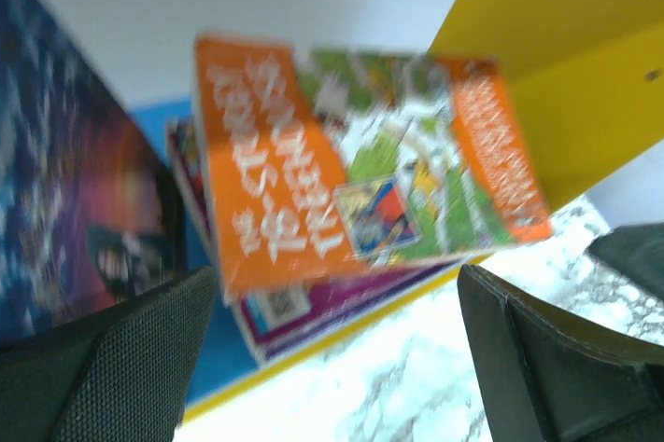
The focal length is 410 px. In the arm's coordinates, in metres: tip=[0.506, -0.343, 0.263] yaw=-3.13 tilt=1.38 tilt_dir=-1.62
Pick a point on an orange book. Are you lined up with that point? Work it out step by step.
Orange book: pixel (367, 169)
Where the gripper would land, going straight down: (301, 320)
Offset right in the image ~ 0.025 m
Offset up in the image ~ 0.076 m
Image right, in the arm's axes = (cos(yaw), sin(yaw)) = (cos(-3.13), sin(-3.13)) = (-1.000, -0.012)
Image up, in the arm's axes = (-sin(yaw), cos(yaw)) = (0.012, -1.000)
Move = offset right * image right + offset up * image up = 0.025 * (-1.000, -0.012) + 0.076 * (0.012, -1.000) = (-0.024, -0.076) m
Goal = tip + move = (0.506, -0.343) + (-0.024, -0.076) = (0.482, -0.419) m
Distance to move = sqrt((-0.024)**2 + (-0.076)**2) = 0.080 m
Lined up (within 0.02 m)? 0.080 >= 0.02, so no
